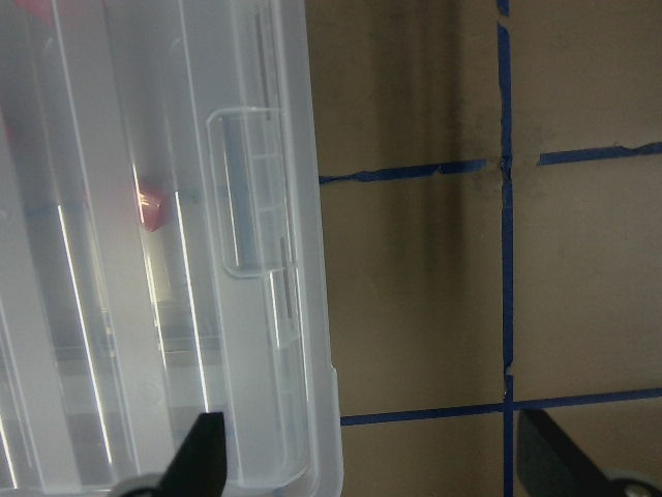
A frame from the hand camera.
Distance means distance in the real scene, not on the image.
Report the point-to-point distance between pixel 391,297 and pixel 405,439.
5.9 in
camera to pixel 390,256 distance pls
17.3 in
Say which is more distant from the camera: pixel 551,153 or pixel 512,450.
pixel 512,450
Give the depth of pixel 391,297 relative to the camera.
17.6 in
Figure out the depth difference between pixel 405,439 and the closer pixel 579,88
2.9 in
In this picture, how far from the camera is pixel 473,188?
16.7 in
